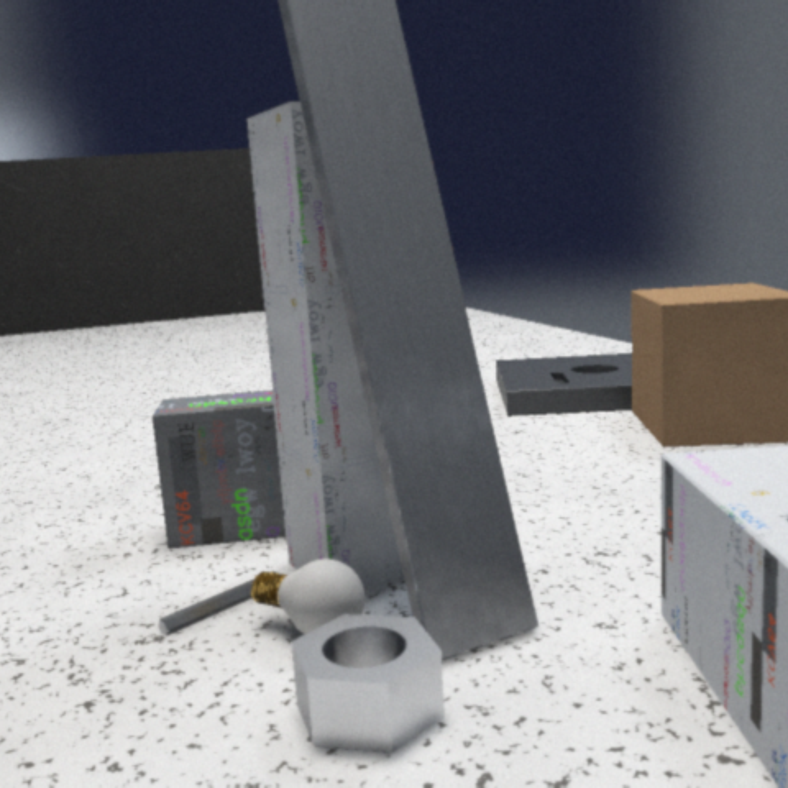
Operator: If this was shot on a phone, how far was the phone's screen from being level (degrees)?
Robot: 78°.
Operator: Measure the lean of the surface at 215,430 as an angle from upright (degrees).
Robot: 0°.
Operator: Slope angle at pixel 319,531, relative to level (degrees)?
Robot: 90°.
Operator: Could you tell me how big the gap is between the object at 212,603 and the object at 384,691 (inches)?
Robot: 2.7 inches.
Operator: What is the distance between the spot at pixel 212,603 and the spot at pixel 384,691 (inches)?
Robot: 4.4 inches.
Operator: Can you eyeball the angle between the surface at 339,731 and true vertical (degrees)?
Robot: 0°.
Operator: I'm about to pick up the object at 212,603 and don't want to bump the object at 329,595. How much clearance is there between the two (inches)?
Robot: 0.7 inches.
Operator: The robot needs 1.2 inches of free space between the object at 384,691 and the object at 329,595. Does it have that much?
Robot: No.
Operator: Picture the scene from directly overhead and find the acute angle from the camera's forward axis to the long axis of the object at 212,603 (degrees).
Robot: 44°.
